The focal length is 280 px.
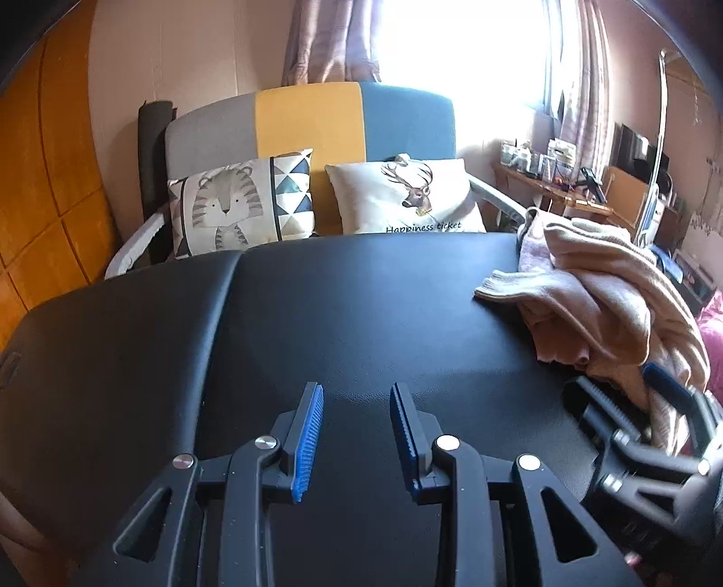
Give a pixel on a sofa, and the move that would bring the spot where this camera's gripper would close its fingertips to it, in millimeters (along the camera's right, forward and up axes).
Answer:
[311, 123], offset (-155, 653, 693)

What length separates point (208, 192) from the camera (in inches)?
29.55

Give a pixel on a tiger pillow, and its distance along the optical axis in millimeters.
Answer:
[226,203], 766 millimeters

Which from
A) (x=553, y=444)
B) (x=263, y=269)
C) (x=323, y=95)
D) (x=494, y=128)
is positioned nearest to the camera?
(x=553, y=444)

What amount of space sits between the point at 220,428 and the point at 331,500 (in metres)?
0.13

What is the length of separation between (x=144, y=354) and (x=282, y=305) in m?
0.21

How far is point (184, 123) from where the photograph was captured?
2.313 ft

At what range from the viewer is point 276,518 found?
17.5cm

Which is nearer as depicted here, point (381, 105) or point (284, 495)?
point (284, 495)

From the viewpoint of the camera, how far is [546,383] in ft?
0.85

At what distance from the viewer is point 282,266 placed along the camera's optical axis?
1.442ft

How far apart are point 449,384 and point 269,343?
20.6 cm

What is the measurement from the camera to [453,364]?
28.9 centimetres

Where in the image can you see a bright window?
[461, 53]

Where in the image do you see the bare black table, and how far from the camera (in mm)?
(316, 316), 350 mm

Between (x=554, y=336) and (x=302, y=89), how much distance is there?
103.2 centimetres

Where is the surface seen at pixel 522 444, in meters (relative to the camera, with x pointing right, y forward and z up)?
(0.158, 0.211, -0.123)

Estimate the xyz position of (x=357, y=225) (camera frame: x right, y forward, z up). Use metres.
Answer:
(0.003, 0.818, 0.272)

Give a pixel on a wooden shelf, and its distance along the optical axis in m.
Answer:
(555, 189), 0.894 m

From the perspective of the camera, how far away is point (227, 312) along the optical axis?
1.181ft

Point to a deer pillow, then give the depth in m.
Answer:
(407, 193), 0.808 m

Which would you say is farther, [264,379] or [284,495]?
[264,379]

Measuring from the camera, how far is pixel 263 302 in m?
0.37
